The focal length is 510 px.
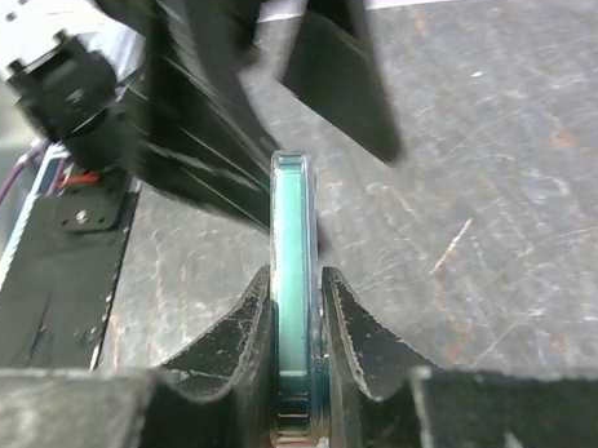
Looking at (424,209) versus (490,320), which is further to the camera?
(424,209)

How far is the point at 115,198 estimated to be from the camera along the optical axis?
0.53 m

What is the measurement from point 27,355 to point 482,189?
0.44 m

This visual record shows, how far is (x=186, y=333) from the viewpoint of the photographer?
442mm

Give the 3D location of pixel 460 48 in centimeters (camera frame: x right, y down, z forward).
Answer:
(19.4, -21.1, 59.5)

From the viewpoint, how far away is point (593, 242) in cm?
43.2

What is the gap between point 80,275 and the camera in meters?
0.49

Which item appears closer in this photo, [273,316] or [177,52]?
[273,316]

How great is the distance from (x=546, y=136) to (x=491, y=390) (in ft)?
1.76

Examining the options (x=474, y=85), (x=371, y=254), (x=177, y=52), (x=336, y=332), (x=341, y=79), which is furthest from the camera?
(x=474, y=85)

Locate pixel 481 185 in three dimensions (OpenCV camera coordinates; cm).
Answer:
(17.6, -3.8, 48.2)

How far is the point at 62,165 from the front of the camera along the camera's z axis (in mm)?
578

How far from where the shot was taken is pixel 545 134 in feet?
1.66

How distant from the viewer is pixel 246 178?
0.19 m

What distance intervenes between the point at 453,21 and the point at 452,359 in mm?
435

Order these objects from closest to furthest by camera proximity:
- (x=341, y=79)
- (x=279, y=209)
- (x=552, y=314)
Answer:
1. (x=279, y=209)
2. (x=341, y=79)
3. (x=552, y=314)

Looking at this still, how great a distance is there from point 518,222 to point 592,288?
82mm

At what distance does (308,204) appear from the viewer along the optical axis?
123 millimetres

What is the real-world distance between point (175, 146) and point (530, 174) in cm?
39.3

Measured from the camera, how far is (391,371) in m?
0.08

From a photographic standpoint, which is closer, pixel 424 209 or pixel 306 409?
pixel 306 409

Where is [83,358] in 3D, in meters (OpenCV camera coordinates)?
(-0.186, 0.116, 0.441)

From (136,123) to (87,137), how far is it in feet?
1.18
